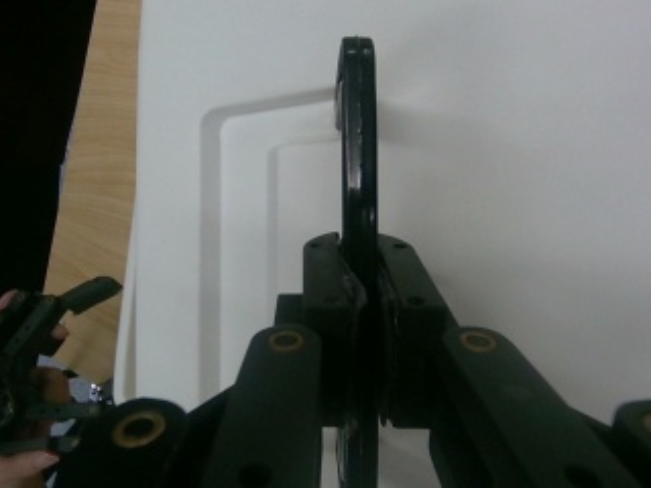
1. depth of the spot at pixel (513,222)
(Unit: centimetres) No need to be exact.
Approx. 15 cm
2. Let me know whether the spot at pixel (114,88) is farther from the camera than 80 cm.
No
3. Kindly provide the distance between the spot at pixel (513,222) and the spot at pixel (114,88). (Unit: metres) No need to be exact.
Approx. 0.42 m
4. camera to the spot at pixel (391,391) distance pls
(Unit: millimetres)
Approx. 78 mm
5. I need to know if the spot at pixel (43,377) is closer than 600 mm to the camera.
Yes
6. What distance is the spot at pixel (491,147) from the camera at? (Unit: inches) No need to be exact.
Approx. 6 in
